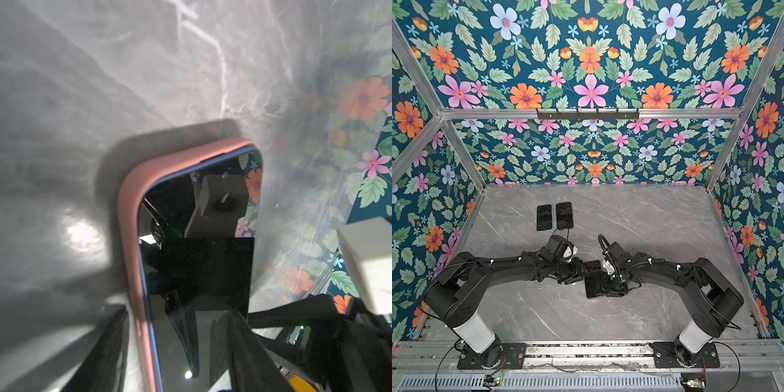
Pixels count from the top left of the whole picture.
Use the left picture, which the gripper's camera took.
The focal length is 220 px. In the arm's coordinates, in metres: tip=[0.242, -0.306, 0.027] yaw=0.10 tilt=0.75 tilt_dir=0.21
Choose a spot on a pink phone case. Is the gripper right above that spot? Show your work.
Pink phone case: pixel (130, 217)
Where the gripper would land: (178, 324)
Error right in the picture ≈ -0.015 m
Error up in the picture ≈ 0.051 m
Picture right, in the arm's axes = (cos(yaw), sin(yaw)) = (cos(0.10), sin(0.10)) = (0.995, 0.100)
Picture up, in the arm's axes = (-sin(yaw), cos(yaw)) = (-0.100, 0.995)
Move = error right × picture right + error up × picture up = -0.015 × (0.995, 0.100) + 0.051 × (-0.100, 0.995) = (-0.020, 0.049) m
New position = tip + move = (0.242, -0.306) + (-0.020, 0.049) = (0.222, -0.257) m
Length of the move = √((-0.020)² + 0.049²) = 0.053 m
Lined up (within 0.02 m)? 0.053 ≥ 0.02, so no
